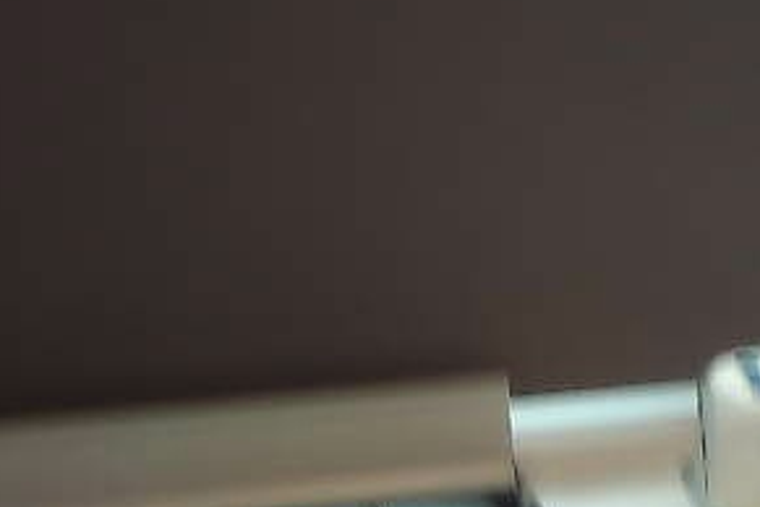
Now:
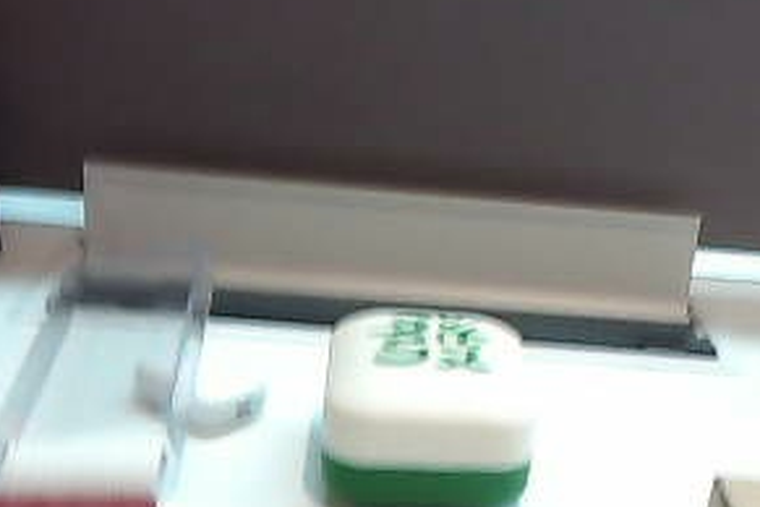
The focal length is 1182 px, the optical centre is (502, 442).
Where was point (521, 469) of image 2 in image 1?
out of view
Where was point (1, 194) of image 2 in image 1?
out of view
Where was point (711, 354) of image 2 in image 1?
out of view
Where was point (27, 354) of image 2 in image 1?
out of view
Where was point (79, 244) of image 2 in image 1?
out of view
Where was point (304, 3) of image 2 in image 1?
[86, 251]
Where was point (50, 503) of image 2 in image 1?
out of view
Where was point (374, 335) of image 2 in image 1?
out of view
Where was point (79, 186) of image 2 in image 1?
out of view
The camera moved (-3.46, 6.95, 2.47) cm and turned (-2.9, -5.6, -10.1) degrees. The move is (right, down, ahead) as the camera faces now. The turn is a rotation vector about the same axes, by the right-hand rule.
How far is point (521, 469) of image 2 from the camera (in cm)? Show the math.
Match in image 1: out of view, so can't triangulate
Depth ~ 47.3 cm
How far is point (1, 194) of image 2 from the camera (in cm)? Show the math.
Match in image 1: out of view, so can't triangulate
Depth ~ 72.9 cm
